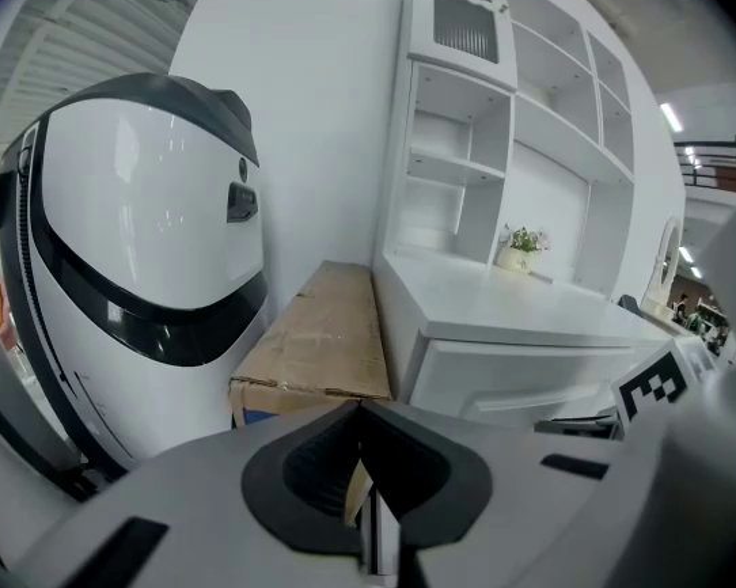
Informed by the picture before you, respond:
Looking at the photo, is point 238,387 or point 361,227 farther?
point 361,227

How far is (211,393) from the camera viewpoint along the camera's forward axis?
284 millimetres

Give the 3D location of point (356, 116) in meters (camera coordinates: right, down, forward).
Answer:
(-0.032, -0.597, 0.570)

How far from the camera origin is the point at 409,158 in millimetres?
425

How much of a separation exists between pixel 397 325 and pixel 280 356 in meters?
0.14

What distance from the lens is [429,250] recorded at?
65.0 cm

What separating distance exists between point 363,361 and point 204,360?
27.5 centimetres

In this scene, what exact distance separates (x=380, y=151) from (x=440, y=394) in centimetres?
72.4

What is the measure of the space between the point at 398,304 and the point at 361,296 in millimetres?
170

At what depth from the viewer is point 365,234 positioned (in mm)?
711

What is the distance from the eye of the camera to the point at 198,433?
26.3 cm

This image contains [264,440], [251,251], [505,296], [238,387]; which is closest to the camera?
[264,440]

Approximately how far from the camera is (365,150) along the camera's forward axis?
2.012 ft

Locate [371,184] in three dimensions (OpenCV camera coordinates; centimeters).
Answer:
(1.4, -37.3, 65.3)

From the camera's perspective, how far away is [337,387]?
0.545ft

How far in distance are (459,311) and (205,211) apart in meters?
0.38

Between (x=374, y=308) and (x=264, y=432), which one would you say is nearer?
(x=264, y=432)

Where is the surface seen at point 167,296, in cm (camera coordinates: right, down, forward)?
(-27.7, 0.1, 21.4)

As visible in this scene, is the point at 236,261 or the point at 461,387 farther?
the point at 236,261

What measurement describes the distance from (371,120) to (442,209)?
1.282 feet

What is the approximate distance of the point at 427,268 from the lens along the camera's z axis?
357 mm

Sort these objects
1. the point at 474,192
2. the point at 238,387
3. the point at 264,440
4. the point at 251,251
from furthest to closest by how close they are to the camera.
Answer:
the point at 474,192
the point at 251,251
the point at 238,387
the point at 264,440

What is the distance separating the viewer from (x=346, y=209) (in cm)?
67.9
